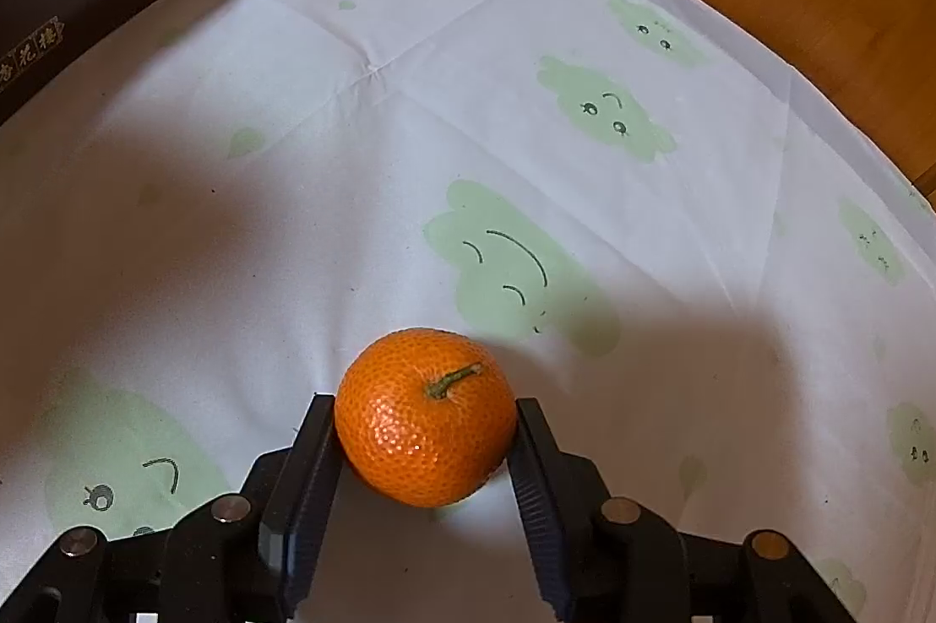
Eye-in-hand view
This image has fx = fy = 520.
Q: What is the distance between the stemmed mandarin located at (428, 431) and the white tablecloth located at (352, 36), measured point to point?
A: approximately 15.8 centimetres
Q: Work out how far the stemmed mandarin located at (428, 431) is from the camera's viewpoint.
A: approximately 9.6 centimetres
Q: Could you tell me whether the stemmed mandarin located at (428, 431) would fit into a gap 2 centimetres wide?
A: no
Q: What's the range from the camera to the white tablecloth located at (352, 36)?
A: approximately 19.0 centimetres
